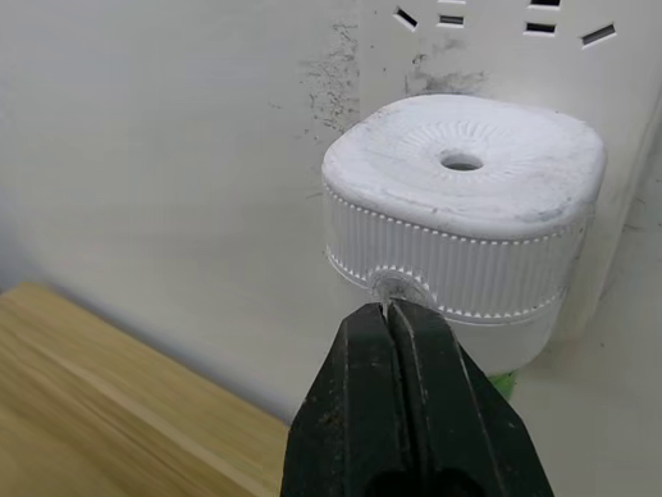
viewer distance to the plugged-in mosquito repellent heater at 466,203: 0.095 metres
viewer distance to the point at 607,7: 0.123 metres
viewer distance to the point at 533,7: 0.133 metres
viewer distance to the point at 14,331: 0.464 metres
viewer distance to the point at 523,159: 0.108 metres
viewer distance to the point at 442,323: 0.080 metres
